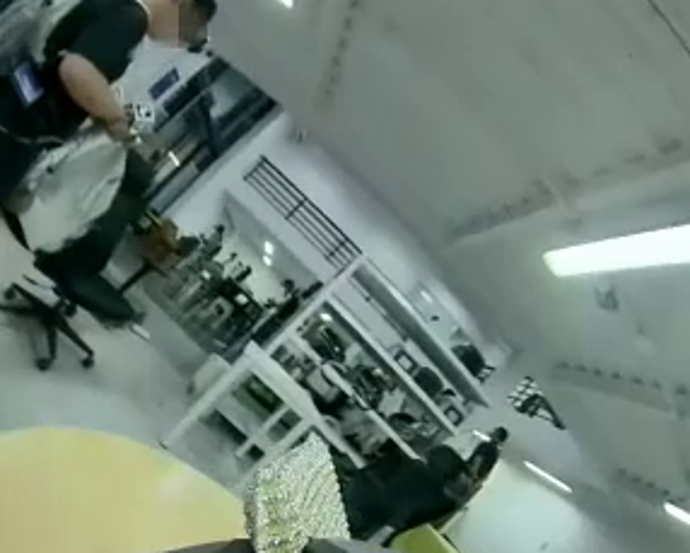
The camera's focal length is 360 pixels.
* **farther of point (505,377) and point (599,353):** point (505,377)
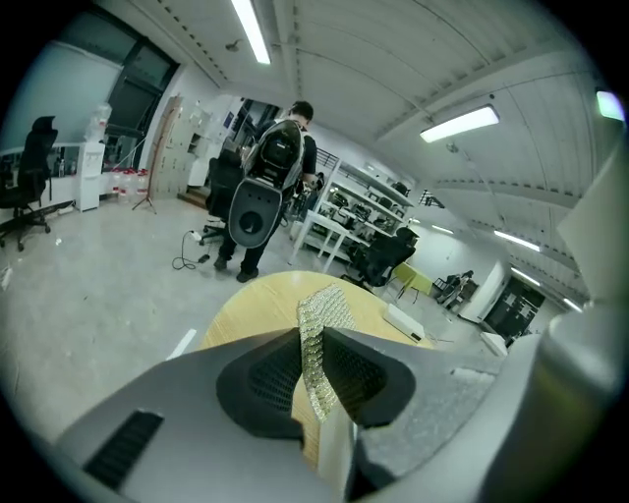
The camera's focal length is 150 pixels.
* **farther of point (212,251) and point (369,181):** point (369,181)
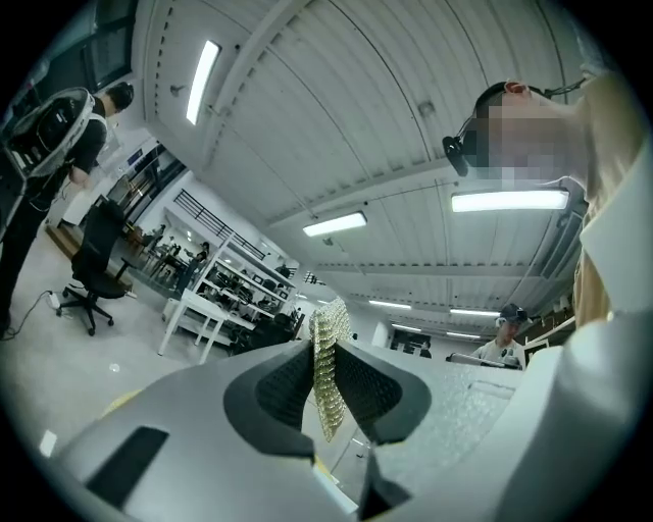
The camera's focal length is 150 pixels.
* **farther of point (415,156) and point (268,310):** point (268,310)
